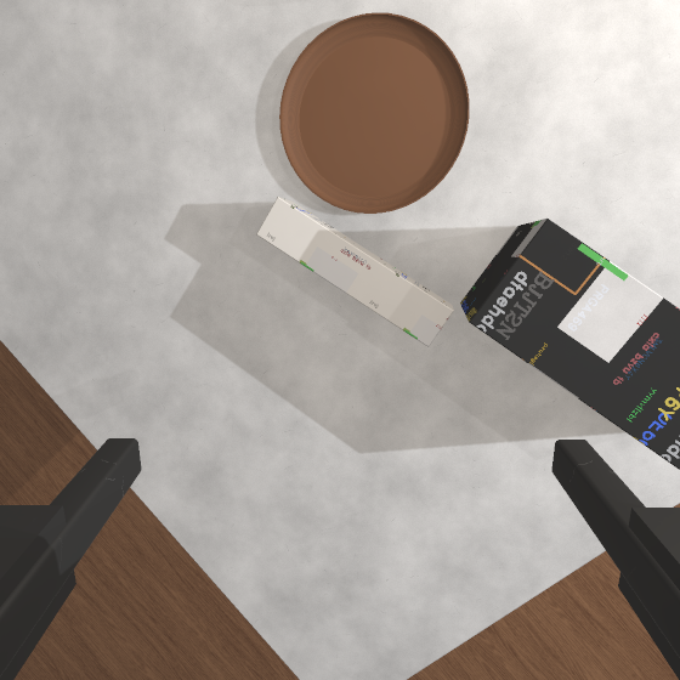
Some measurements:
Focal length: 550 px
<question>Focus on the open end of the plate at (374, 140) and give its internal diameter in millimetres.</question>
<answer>154 millimeters</answer>
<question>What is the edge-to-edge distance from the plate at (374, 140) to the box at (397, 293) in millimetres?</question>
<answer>15 millimeters</answer>
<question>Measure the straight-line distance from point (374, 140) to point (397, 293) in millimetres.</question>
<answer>135 millimeters</answer>
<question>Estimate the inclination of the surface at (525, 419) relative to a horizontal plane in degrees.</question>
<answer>0°</answer>
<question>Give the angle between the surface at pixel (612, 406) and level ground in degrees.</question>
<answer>0°</answer>
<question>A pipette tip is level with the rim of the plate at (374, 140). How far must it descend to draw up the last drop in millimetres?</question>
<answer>9 millimeters</answer>
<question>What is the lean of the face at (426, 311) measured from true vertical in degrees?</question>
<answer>90°</answer>
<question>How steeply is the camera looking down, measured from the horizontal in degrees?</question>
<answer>77°</answer>
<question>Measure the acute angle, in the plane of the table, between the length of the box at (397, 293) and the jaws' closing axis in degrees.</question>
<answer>32°</answer>
